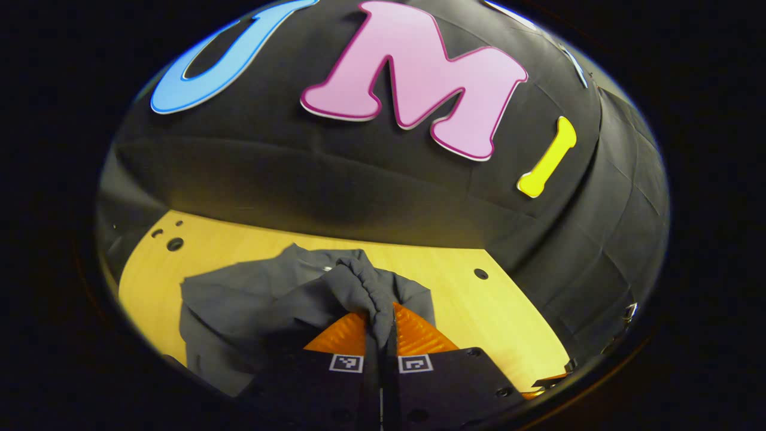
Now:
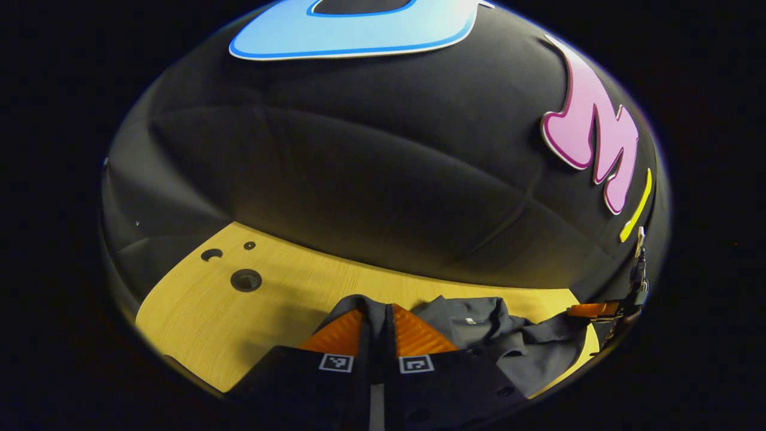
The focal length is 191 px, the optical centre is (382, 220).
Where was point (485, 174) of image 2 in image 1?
[273, 146]
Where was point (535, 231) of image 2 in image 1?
[347, 179]
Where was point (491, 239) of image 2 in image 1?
[309, 190]
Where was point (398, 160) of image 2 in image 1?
[228, 151]
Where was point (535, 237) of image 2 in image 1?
[353, 185]
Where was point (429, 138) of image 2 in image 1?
[237, 136]
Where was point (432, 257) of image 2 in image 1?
[281, 210]
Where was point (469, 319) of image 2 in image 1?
[323, 261]
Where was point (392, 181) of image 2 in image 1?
[229, 164]
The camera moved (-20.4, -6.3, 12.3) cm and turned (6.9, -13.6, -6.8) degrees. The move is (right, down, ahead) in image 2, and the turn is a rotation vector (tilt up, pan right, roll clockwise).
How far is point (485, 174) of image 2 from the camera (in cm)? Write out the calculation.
In image 1: (273, 146)
Lens distortion: too large to triangulate
Depth: about 17.6 cm
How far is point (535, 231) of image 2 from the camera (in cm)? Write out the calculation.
In image 1: (347, 179)
Lens distortion: too large to triangulate
Depth: about 22.0 cm
